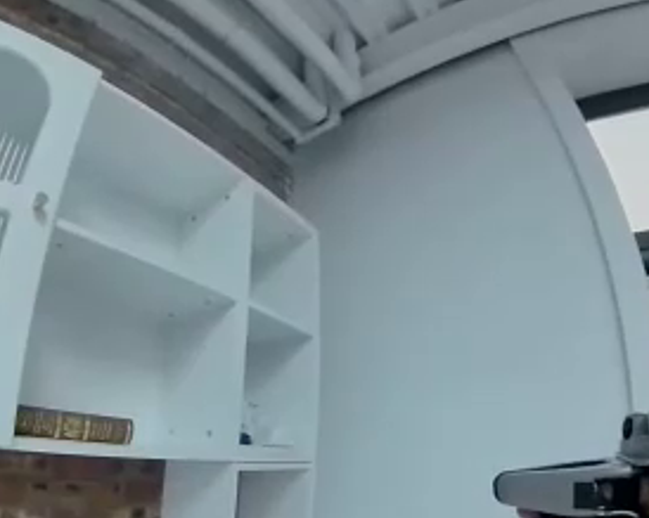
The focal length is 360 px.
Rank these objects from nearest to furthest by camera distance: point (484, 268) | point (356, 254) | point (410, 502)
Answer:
point (410, 502) < point (484, 268) < point (356, 254)

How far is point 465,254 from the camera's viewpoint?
1.182 m

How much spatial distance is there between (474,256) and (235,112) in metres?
1.100

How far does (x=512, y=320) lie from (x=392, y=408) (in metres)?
0.428

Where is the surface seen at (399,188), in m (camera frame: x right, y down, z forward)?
(0.279, -0.267, 1.435)

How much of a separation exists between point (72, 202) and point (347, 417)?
100.6 cm

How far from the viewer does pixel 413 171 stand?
1437 mm

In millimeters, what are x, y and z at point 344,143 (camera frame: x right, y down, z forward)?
(100, -520, 1703)

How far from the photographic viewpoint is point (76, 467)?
21.29 inches

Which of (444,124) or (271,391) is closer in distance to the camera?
(271,391)

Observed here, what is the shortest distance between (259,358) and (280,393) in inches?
5.23

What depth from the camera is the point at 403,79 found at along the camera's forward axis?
1616 mm

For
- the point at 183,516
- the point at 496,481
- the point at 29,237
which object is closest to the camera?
the point at 496,481

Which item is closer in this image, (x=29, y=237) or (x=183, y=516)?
(x=29, y=237)

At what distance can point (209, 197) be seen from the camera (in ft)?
2.965

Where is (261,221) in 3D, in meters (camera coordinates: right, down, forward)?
(-0.166, -0.107, 0.997)

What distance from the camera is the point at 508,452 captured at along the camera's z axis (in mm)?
851

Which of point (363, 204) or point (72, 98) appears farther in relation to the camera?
point (363, 204)

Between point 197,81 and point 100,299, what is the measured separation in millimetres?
1082

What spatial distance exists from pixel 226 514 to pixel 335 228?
116.4 centimetres

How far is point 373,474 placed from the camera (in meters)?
0.972

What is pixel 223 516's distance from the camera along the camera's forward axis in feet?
1.715

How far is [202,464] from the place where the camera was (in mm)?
603
